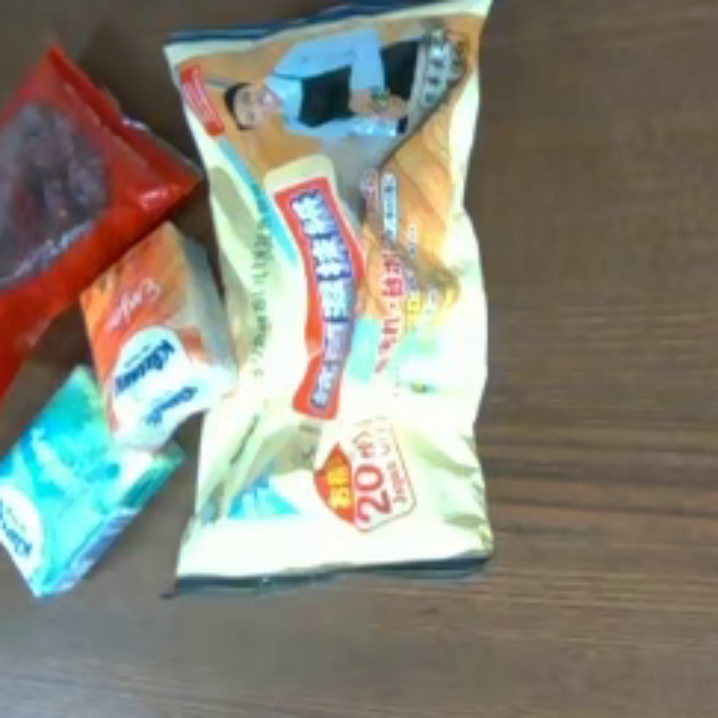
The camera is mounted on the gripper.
<question>Would the red snack bag @ <72, 184> be in the half of this photo touching the neighbouring image if the neighbour went on the left?</question>
<answer>yes</answer>
<question>In normalised coordinates running from -1 at the right edge to +1 at the left edge, is the small orange snack packet @ <152, 302>'s horizontal coordinate negative or positive?</question>
<answer>positive</answer>
<question>Pushing it toward the image centre, which direction does the red snack bag @ <72, 184> go: left or right?</question>
<answer>right</answer>
